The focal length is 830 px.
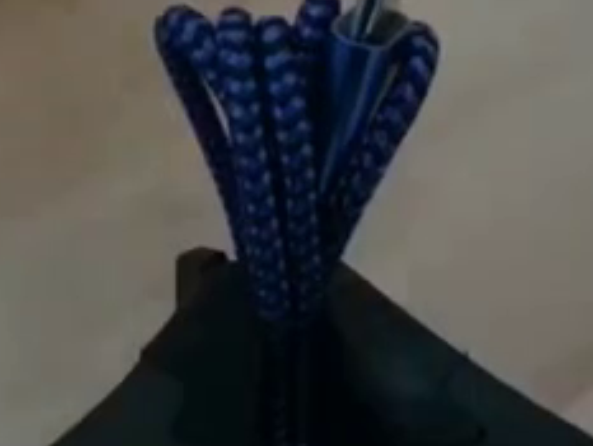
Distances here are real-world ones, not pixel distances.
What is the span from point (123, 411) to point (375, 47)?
0.156ft

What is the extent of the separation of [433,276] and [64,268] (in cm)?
7.5

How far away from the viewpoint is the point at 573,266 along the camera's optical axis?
18.3 centimetres

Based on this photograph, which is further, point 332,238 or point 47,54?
point 47,54

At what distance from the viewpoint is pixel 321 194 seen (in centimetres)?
9.3

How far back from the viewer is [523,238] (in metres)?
0.178

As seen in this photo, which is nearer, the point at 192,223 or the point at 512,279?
the point at 192,223

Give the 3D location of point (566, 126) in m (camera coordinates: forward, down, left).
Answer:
(0.176, -0.020, -0.055)

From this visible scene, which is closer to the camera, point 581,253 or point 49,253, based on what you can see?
point 49,253

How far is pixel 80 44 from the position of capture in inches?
5.80

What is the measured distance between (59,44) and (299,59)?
0.074 m

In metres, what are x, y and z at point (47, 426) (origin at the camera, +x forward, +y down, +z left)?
(0.160, 0.040, 0.049)

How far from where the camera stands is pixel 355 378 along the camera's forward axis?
0.250ft

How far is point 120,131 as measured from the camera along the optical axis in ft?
0.500

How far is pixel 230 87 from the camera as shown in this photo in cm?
8.8

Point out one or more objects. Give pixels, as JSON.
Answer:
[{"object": "purple USB-C cable", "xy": [293, 123]}]

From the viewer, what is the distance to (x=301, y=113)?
0.089 meters

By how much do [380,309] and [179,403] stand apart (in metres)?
0.030
